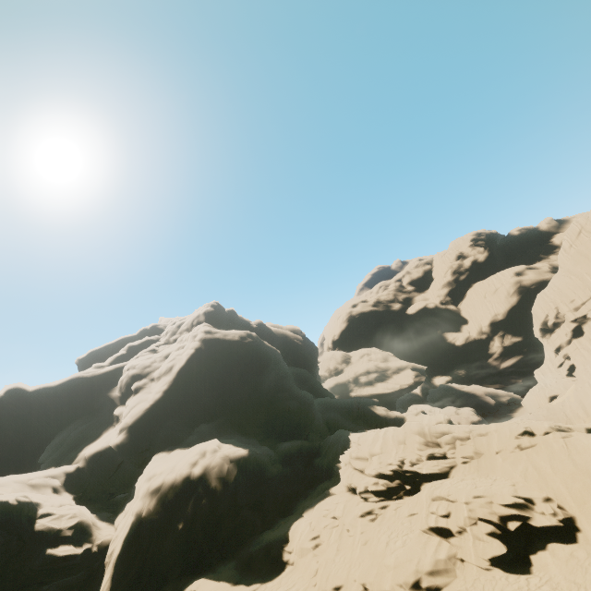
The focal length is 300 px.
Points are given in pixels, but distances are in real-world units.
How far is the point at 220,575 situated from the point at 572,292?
243ft

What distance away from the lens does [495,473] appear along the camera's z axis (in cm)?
1680

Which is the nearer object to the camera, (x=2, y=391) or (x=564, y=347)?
(x=2, y=391)

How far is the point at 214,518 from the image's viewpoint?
20.4 meters

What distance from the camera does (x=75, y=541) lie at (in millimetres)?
19391

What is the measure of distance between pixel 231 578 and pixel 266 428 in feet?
61.5

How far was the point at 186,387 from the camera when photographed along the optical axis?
1432 inches

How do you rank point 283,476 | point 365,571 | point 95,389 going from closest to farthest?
point 365,571 → point 283,476 → point 95,389

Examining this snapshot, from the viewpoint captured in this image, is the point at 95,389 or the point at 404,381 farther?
the point at 404,381

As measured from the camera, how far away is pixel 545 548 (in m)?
12.2

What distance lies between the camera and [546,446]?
16.2 meters

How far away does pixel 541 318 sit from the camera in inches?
2527

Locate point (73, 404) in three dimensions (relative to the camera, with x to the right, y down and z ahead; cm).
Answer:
(-2983, 1457, 3969)

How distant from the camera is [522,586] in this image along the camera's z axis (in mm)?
10898

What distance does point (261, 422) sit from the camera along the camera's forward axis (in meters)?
36.7

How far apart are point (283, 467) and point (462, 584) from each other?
18.6 m

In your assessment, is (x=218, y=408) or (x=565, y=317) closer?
(x=218, y=408)

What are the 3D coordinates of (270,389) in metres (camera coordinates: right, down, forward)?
(-3.61, 13.33, 42.03)

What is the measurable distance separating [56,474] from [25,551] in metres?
9.91

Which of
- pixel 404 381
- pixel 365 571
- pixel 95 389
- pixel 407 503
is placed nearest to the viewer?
pixel 365 571

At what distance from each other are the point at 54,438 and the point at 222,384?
21.2 metres

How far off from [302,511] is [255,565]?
552 centimetres

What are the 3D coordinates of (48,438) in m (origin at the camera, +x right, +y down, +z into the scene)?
(-32.34, 18.68, 38.69)
